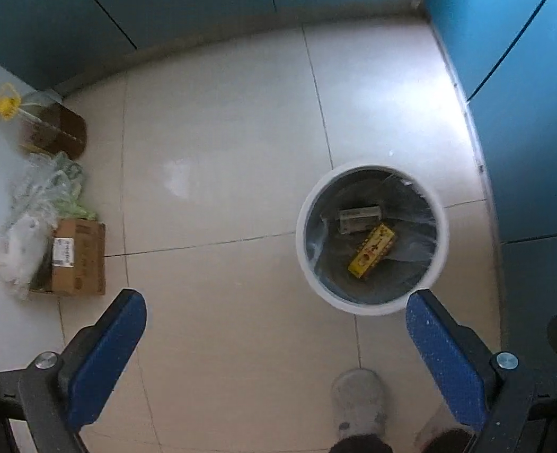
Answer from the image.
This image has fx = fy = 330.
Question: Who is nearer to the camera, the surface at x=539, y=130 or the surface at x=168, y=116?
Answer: The surface at x=539, y=130

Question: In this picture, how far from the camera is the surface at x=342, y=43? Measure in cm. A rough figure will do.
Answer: About 79 cm

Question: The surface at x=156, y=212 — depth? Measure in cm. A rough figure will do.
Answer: About 81 cm

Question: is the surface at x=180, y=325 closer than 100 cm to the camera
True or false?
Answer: True

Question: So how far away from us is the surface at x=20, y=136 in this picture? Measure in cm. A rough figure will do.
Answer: About 69 cm

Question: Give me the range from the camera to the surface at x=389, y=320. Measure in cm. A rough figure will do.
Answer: About 71 cm

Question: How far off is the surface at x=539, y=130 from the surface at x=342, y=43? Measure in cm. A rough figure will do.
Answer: About 60 cm

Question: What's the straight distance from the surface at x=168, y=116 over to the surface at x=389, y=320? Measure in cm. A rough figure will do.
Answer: About 79 cm

